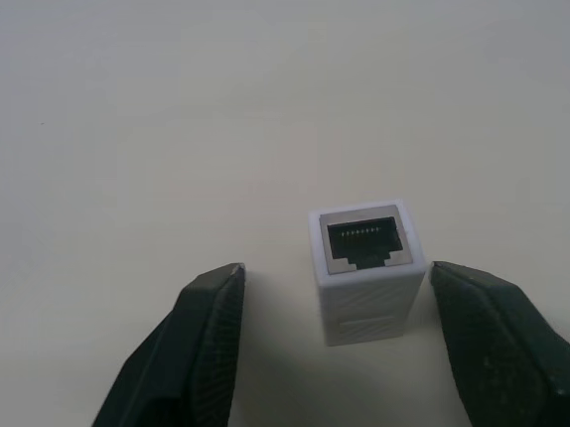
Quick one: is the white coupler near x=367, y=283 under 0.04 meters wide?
yes
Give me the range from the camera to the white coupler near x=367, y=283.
Approximately 3.2 inches.
